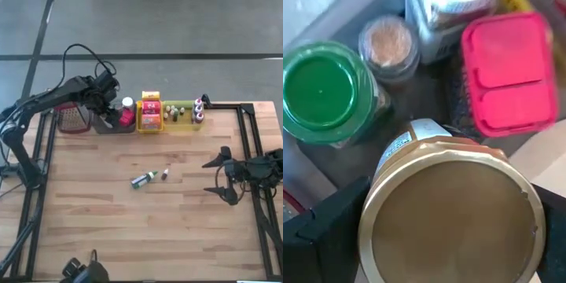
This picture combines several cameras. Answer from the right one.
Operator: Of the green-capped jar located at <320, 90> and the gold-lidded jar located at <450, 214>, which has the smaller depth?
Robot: The gold-lidded jar
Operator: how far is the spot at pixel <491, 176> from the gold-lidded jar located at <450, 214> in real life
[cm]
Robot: Roughly 1.7cm
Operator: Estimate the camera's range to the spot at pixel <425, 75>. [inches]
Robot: Roughly 8.6in
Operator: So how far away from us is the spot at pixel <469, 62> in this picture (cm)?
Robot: Roughly 13.9cm
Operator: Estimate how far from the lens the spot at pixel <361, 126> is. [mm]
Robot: Roughly 110mm
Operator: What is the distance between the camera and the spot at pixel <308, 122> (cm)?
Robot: Roughly 10.8cm
